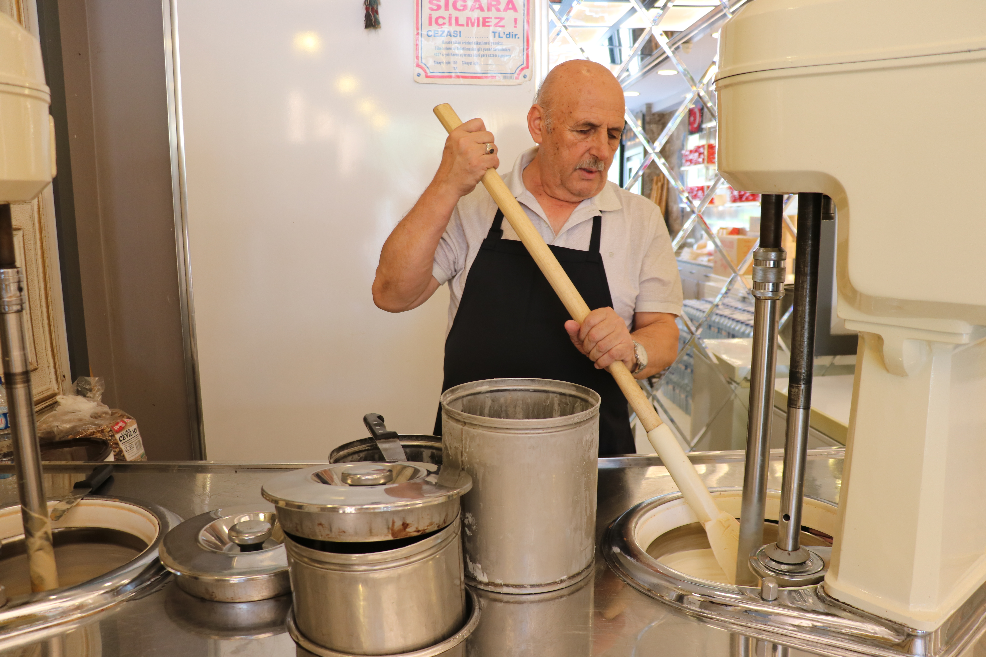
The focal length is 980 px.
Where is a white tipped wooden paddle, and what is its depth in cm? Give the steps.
Location: (624, 379)
Edge pixels: (443, 103), (734, 580)
Apparent size = √((734 − 443)² + (580 − 103)²) = 559 px
True size ≈ 75.8 cm
Distance from the camera = focal length × true size ÷ apparent size = 980 × 75.8 ÷ 559 = 132.9 cm
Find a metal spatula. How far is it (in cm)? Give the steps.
Location: (82, 490)
Edge pixels: (51, 517), (110, 465)
Apparent size = √((110 − 51)² + (517 − 465)²) = 79 px
True size ≈ 11.9 cm
Distance from the camera = focal length × true size ÷ apparent size = 980 × 11.9 ÷ 79 = 147.6 cm
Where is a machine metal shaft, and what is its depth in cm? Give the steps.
Location: (760, 380)
Edge pixels: (748, 584), (775, 194)
Apparent size = √((775 − 748)² + (584 − 194)²) = 391 px
True size ≈ 48.3 cm
Distance from the camera = focal length × true size ÷ apparent size = 980 × 48.3 ÷ 391 = 121.1 cm
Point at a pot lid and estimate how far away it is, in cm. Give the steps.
Location: (366, 487)
Edge pixels: (261, 491), (470, 483)
Apparent size = √((470 − 261)² + (491 − 483)²) = 209 px
True size ≈ 22.8 cm
Distance from the camera = focal length × true size ÷ apparent size = 980 × 22.8 ÷ 209 = 106.9 cm
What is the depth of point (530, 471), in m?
1.151
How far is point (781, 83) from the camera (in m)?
1.038
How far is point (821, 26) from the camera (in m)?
1.009
